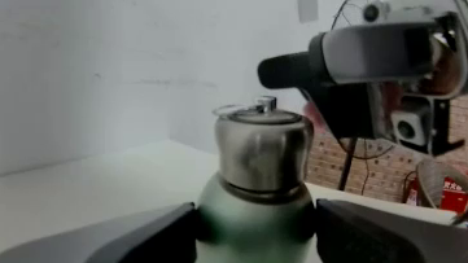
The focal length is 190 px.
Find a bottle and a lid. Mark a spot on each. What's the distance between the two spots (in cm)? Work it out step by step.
Bottle: at (254, 236), depth ≈ 9.1 cm
Lid: at (263, 141), depth ≈ 9.5 cm
Difference in the image plane ≈ 5.0 cm
Depth difference = 9.5 - 9.1 = 0.4 cm
Distance = √(difference in the image plane² + depth difference²) = √(5.0² + 0.4²) = 5.0 cm
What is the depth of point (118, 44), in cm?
30.1
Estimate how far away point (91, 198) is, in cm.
19.0
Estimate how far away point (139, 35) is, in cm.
33.5
